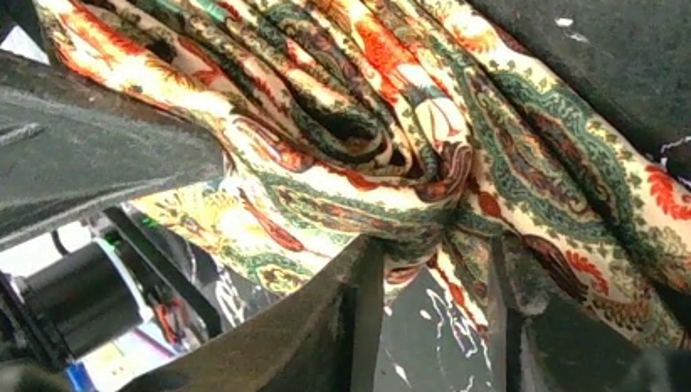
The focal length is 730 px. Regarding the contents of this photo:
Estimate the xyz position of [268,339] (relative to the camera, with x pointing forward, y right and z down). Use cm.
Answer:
(9.4, -0.9, 1.8)

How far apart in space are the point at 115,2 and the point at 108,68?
1.5 cm

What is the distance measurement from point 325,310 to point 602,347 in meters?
0.04

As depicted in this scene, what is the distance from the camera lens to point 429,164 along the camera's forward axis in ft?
0.45

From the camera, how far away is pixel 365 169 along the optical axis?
0.14 m

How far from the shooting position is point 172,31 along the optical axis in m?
0.15

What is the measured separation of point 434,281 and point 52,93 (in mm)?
99

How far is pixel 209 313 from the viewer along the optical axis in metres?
0.43

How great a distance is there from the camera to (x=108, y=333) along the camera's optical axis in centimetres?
47.7

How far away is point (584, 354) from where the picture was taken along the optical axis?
0.08 m

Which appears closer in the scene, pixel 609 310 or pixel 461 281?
pixel 609 310

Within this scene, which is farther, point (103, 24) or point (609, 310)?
point (103, 24)

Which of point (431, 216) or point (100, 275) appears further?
point (100, 275)

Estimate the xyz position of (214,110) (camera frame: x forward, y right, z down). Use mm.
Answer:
(140, -24, -16)

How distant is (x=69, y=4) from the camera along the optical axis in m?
0.14

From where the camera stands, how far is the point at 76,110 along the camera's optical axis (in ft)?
0.47

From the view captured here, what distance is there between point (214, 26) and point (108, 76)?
0.02m

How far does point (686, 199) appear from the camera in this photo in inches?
4.07

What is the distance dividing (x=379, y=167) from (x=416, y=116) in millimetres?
12

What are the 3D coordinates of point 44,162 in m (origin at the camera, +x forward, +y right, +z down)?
(0.157, -0.059, -0.007)

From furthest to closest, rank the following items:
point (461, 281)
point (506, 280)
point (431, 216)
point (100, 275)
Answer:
point (100, 275) → point (461, 281) → point (431, 216) → point (506, 280)

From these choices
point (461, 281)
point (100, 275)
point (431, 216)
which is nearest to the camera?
point (431, 216)
